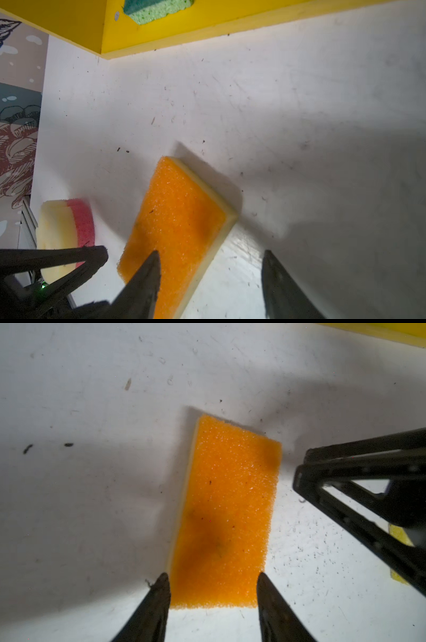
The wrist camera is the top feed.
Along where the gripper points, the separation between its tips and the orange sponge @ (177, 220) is 3.2 cm.
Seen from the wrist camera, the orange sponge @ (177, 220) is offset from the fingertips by 2.2 cm left.
